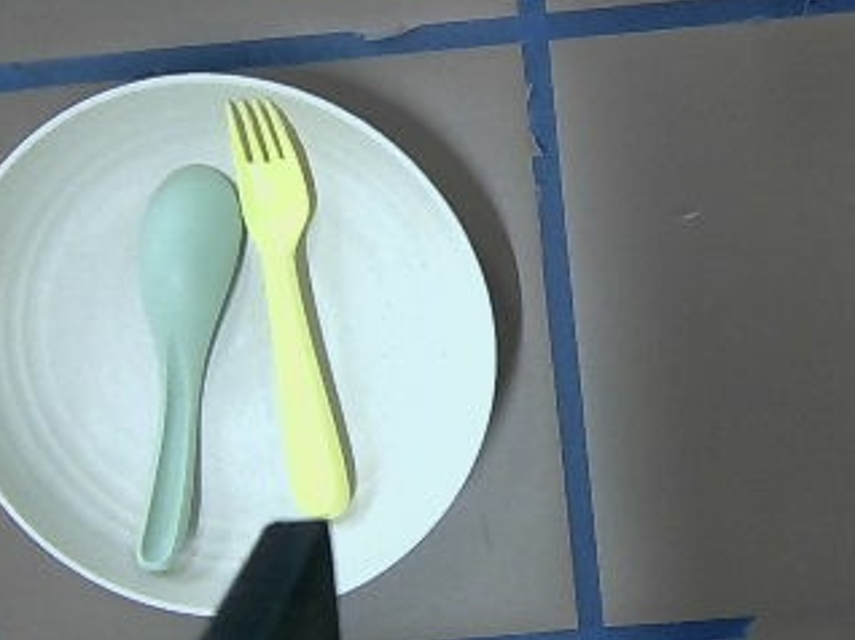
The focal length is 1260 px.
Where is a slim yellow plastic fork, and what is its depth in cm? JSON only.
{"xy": [264, 149], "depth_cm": 44.7}
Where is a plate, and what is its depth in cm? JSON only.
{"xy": [44, 329], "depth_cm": 46.3}
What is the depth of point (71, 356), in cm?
46.8
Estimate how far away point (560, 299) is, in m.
0.468
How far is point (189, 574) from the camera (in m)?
0.476
